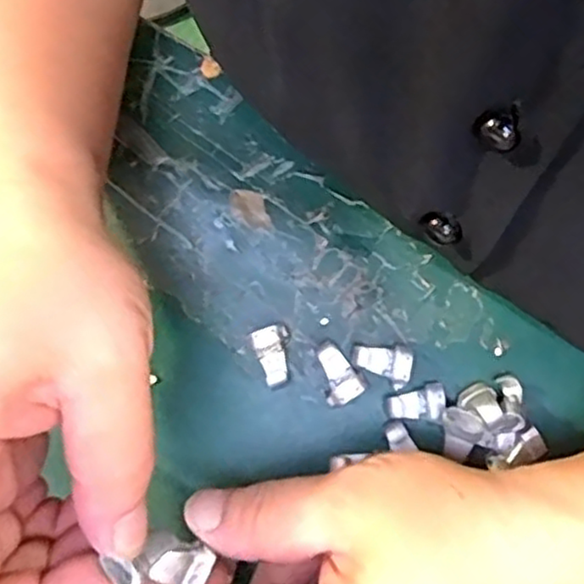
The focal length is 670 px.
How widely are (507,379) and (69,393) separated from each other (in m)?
0.163

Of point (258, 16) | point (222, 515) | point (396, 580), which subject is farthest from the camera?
point (222, 515)

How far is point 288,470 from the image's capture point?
276 mm

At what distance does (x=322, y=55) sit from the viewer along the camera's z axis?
17.1 cm

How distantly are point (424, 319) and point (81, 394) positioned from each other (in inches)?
5.42

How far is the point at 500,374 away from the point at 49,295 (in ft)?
0.560

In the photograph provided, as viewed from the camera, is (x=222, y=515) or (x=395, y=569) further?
(x=222, y=515)

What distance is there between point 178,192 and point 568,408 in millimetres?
179

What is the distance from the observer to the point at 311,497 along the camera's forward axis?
221mm

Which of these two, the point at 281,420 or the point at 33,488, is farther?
the point at 281,420

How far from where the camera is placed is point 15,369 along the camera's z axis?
0.602ft

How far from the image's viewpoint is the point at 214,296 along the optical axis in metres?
0.283

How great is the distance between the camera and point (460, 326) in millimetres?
276

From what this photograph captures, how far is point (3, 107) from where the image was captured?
212 mm

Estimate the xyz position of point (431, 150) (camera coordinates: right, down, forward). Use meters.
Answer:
(0.037, -0.038, 0.173)

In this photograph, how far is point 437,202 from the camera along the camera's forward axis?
0.608ft

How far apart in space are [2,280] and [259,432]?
123mm

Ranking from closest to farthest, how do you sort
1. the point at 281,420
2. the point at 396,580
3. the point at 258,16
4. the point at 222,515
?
the point at 258,16, the point at 396,580, the point at 222,515, the point at 281,420

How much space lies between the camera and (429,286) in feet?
0.912

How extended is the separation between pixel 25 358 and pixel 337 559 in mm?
105

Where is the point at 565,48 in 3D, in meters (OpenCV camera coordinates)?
(0.059, -0.051, 0.130)

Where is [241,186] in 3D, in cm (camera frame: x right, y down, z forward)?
(-2.1, -4.6, 28.5)
